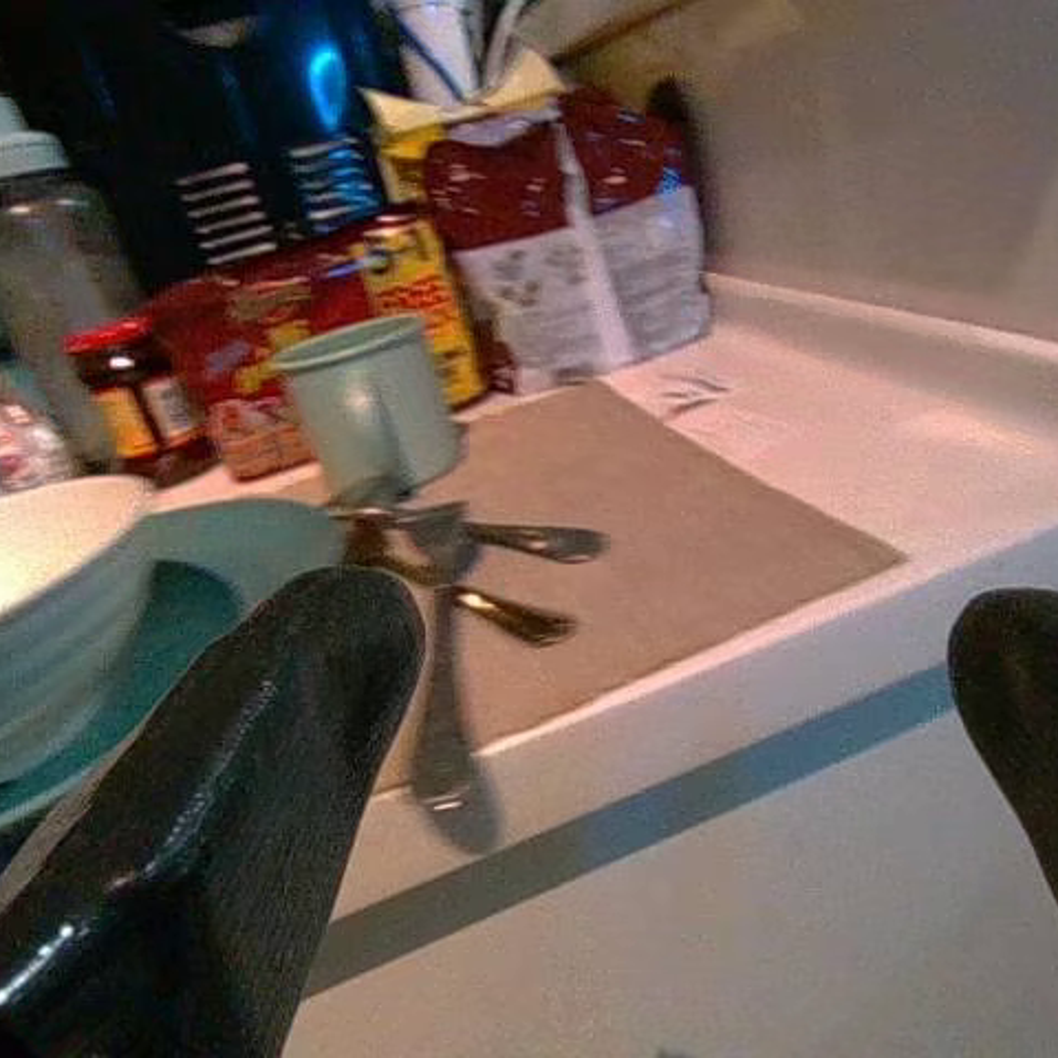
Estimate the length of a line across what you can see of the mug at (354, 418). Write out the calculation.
Actual size ≈ 7.4 cm
Opposite edges: (306, 435), (441, 388)
Apparent size = √((441 − 306)² + (435 − 388)²) = 143 px
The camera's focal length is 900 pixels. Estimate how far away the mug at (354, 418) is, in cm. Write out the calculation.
Depth = focal length × actual size / apparent size = 900 × 7.4 / 143 = 46.6 cm
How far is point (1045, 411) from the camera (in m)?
0.34
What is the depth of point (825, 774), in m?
0.32
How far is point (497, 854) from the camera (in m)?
0.29
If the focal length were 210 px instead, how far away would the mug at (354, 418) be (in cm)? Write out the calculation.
Depth = focal length × actual size / apparent size = 210 × 7.4 / 143 = 10.9 cm
